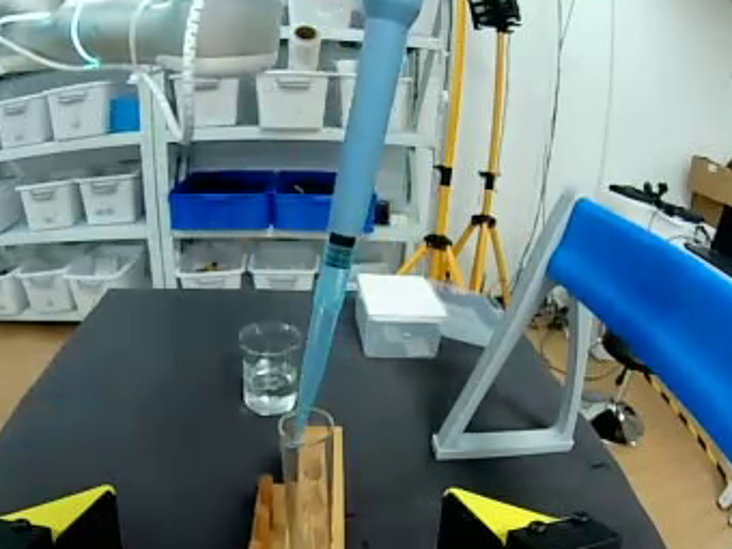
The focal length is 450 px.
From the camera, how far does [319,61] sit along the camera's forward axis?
1.816 meters

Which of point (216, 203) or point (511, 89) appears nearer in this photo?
point (216, 203)

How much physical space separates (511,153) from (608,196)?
0.596 m

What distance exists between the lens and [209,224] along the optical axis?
171.9cm

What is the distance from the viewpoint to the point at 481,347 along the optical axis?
639 millimetres

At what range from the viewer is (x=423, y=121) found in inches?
84.83

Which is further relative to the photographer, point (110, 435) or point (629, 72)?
point (629, 72)

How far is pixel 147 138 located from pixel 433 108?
131.0 centimetres

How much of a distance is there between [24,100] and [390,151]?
180.1cm

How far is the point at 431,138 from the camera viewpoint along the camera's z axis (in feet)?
6.037

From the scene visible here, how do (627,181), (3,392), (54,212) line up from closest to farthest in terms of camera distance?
(3,392), (54,212), (627,181)

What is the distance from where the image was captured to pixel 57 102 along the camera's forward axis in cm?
145.9

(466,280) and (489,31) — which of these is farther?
(466,280)

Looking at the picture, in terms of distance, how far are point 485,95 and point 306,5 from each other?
110.3 cm

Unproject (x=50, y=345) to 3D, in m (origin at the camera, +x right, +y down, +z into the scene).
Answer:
(-1.488, 0.304, 1.765)

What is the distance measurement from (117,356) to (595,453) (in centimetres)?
60.9

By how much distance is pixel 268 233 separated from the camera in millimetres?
1834

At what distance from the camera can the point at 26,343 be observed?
175.0 centimetres

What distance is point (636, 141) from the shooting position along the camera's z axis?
2507 millimetres

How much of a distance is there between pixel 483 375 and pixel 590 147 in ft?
8.623

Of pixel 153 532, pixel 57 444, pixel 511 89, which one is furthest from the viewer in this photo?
pixel 511 89

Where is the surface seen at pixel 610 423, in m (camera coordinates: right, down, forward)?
(1.065, 0.574, 1.657)

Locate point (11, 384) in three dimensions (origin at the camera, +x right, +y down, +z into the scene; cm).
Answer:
(-149.7, 43.2, 146.4)
